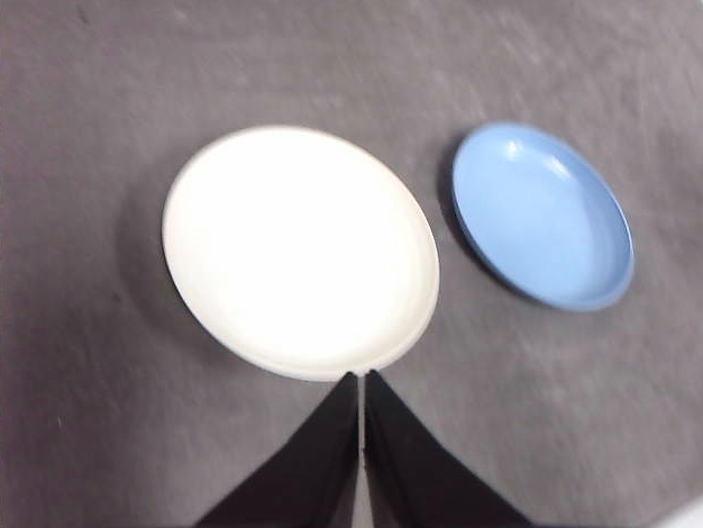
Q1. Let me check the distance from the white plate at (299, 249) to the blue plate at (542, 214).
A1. roughly 10.2in

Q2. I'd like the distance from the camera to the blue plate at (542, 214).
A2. It's 19.8in away.

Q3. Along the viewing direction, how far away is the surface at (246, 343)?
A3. The surface at (246, 343) sits about 12.9in away.

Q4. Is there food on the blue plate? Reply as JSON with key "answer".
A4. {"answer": "no"}

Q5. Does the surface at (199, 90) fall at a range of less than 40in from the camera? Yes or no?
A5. Yes

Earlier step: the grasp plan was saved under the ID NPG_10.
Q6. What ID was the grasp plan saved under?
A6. NPG_10

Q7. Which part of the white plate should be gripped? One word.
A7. Rim

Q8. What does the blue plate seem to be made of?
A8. It seems to be made of smooth, glossy plastic or ceramic.

